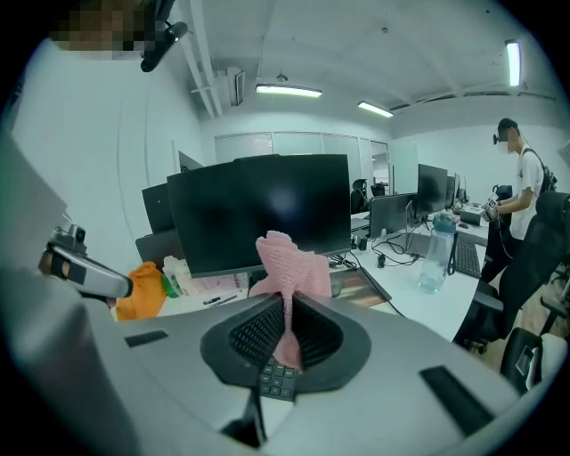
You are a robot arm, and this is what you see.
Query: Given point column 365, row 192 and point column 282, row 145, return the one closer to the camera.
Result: Point column 365, row 192 is closest.
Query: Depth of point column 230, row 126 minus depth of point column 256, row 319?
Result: Approximately 221 cm.
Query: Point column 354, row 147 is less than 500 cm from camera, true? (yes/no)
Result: Yes
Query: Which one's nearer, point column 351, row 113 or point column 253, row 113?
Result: Point column 253, row 113 is nearer the lens.
